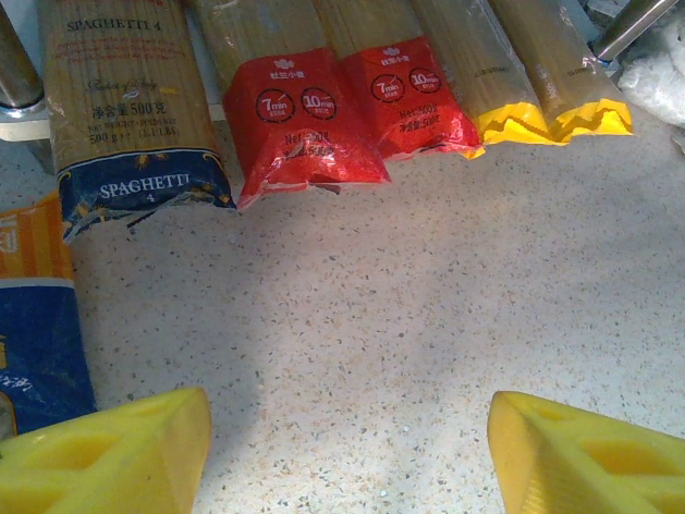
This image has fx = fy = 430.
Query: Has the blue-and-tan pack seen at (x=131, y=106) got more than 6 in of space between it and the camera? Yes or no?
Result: Yes.
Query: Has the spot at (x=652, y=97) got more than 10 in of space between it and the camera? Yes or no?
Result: Yes.
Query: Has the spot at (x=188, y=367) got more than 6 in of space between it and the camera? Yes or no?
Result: Yes.
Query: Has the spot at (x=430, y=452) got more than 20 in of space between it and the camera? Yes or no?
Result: No.
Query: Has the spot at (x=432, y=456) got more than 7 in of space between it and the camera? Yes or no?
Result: Yes.
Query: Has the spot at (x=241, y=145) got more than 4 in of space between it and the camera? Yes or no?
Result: Yes.
